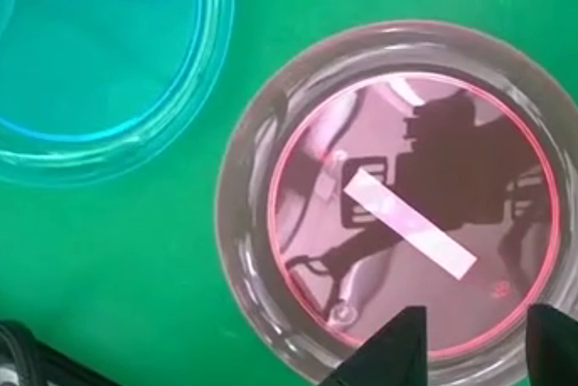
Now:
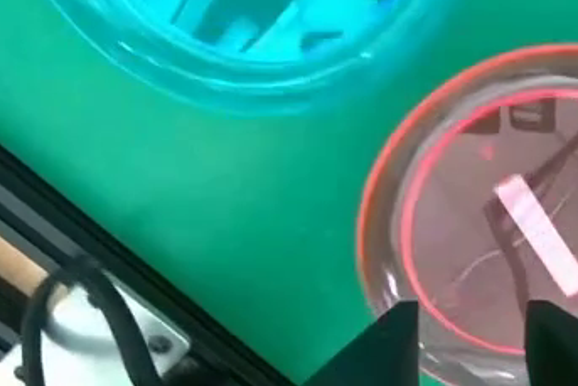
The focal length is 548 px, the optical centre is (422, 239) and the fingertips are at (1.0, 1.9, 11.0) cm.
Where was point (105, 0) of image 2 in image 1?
out of view
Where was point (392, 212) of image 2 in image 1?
[256, 238]
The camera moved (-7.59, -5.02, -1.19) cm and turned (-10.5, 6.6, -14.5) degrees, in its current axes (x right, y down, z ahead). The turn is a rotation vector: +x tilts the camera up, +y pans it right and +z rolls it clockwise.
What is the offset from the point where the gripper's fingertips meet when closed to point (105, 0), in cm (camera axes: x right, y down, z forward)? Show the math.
Same point in image 1: out of view, so can't triangulate
Depth by eye ≈ 20.0 cm
Right of the camera ≈ -11.7 cm
Down from the camera ≈ -8.8 cm
From the fingertips = (right, down, depth) - fingertips = (-11.7, -8.8, 20.0) - (1.0, 1.9, 11.0) = (-12.7, -10.7, 9.0) cm
Would closing now pinch that exact spot? no
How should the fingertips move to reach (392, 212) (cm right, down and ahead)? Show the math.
Same point in image 1: (256, 238)
Lens distortion: small
Corrected for the turn = (256, 238) rotated by (10.5, -6.6, 14.5) degrees = (199, 82)
Shift in x = 199 - 392 = -193 px
Pixels from centre = 199 - 422 = -223 px
Depth = (focal length * move right - pixels from centre * move ahead) / shift = (548 * (-7.59) - (-223) * (-1.19)) / (-193) = (-4159.32 - 265.37) / (-193) = -4424.69 / (-193) = 22.9 cm
Right of the camera = (x - centre x) * depth / focal length = (392 - 422) * 22.9 / 548 = -1.3 cm
Down from the camera = (y - centre y) * depth / focal length = (212 - 239) * 22.9 / 548 = -1.1 cm
From the fingertips = (right, down, depth) - fingertips = (-1.3, -1.1, 22.9) - (1.0, 1.9, 11.0) = (-2.3, -3.0, 11.9) cm
Would closing now pinch that exact spot? no
